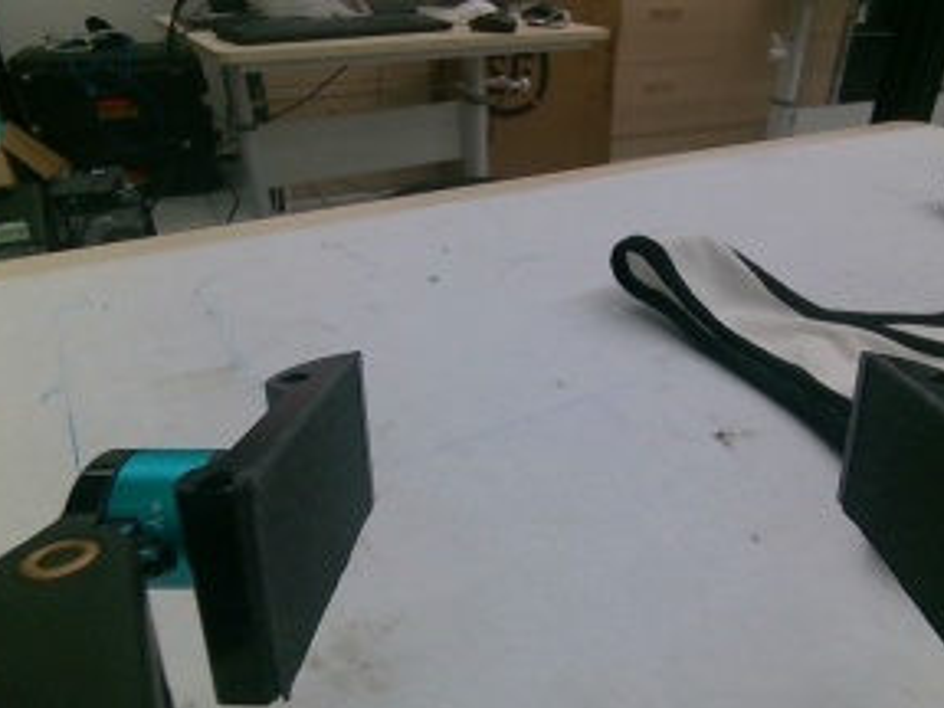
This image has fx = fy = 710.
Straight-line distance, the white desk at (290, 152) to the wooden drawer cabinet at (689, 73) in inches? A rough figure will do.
56 in

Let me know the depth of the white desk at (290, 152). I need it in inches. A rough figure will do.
66 in

